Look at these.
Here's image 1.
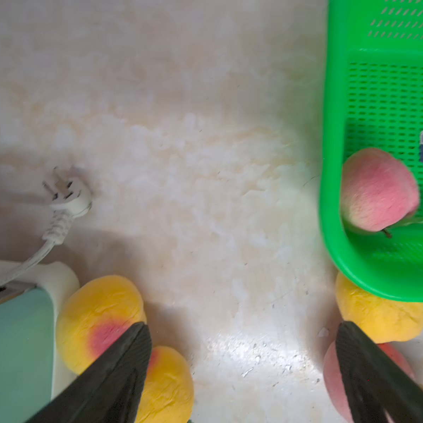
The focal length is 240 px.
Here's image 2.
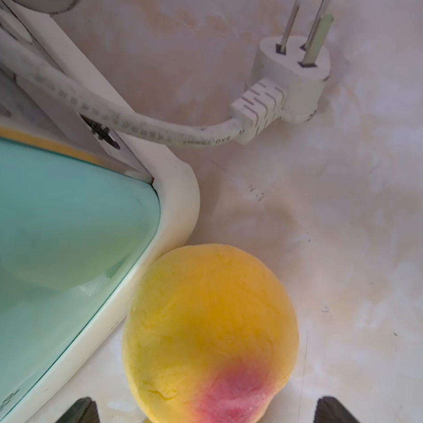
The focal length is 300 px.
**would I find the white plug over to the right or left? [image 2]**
right

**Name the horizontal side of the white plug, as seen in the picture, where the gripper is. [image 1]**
right

